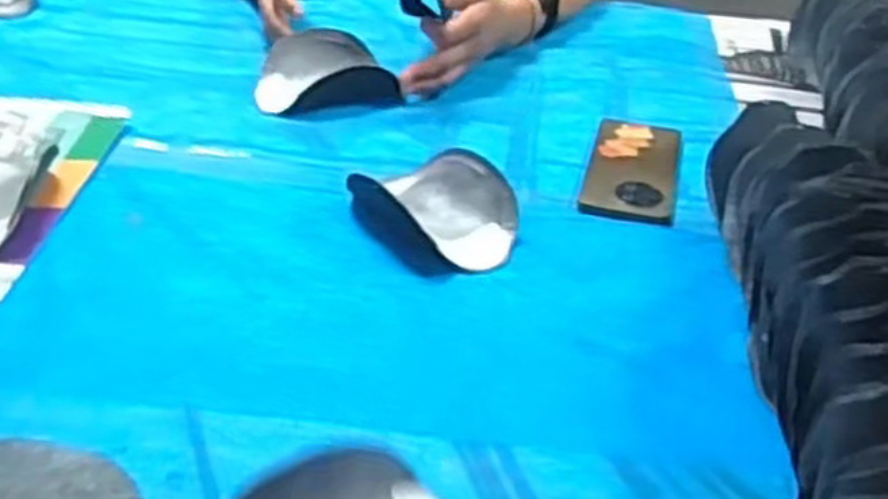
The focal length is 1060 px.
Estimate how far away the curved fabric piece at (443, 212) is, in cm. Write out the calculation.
Edge pixels: (352, 211), (518, 211)
True size across the view ≈ 12.6 cm
Size in pixels = 518 - 352 = 166 px
Distance from the camera = focal length * true size / size in pixels = 1060 * 12.6 / 166 = 80.5 cm
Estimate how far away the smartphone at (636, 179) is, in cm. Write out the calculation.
Edge pixels: (638, 123), (624, 220)
True size across the view ≈ 8.6 cm
Size in pixels = sqrt((638 - 624)^2 + (220 - 123)^2) = 98 px
Distance from the camera = focal length * true size / size in pixels = 1060 * 8.6 / 98 = 93.0 cm
